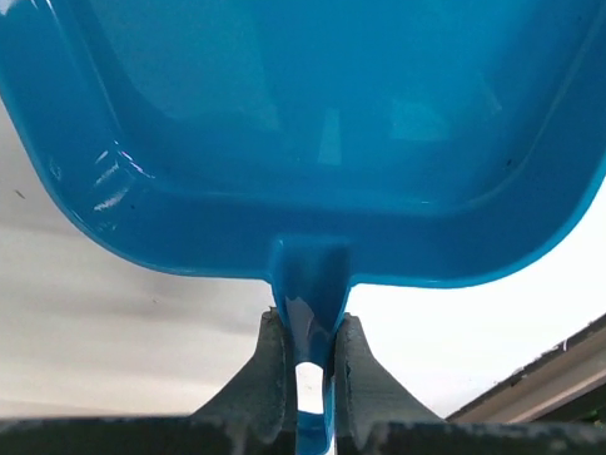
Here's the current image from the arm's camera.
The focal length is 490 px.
For the pan at pixel x=322, y=102 versus the surface at x=4, y=386, closer to the camera is the pan at pixel x=322, y=102.
The z-distance from the camera to the surface at x=346, y=130 is 12.2 centimeters.
The surface at x=5, y=237 sits deeper in the scene than the surface at x=383, y=163, by 3.0 centimeters.
In camera coordinates, the surface at x=128, y=114 has a depth of 12.1 centimeters.
Of the surface at x=40, y=224 and the surface at x=178, y=357, the camera is farther from the surface at x=178, y=357.
